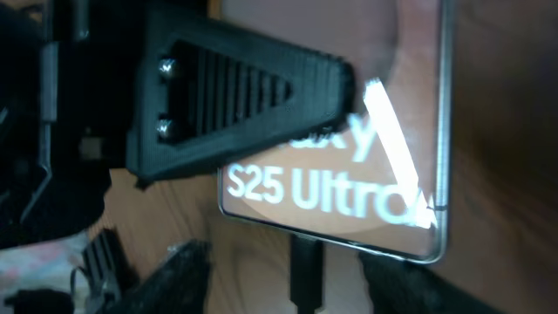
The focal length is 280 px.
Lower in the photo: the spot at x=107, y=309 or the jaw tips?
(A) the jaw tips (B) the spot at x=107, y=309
B
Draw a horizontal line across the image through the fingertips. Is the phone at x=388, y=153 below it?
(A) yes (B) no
B
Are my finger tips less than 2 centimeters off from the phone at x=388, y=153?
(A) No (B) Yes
A
